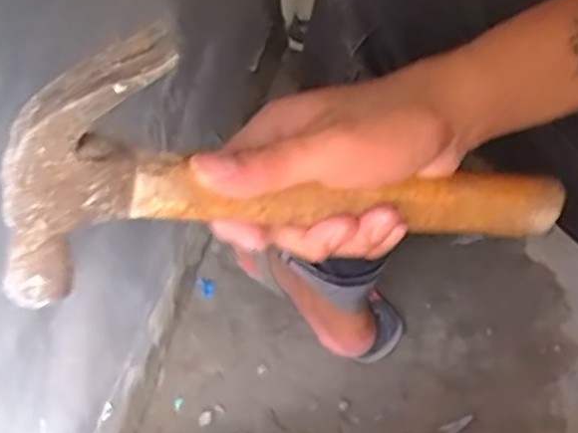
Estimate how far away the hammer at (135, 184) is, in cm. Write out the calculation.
Edge pixels: (3, 276), (565, 194)
True size across the line of sight ≈ 26.8 cm
Apparent size = √((565 - 3)² + (276 - 194)²) = 568 px
Focal length ≈ 710 px
Depth = focal length × true size / apparent size = 710 × 26.8 / 568 = 33.5 cm
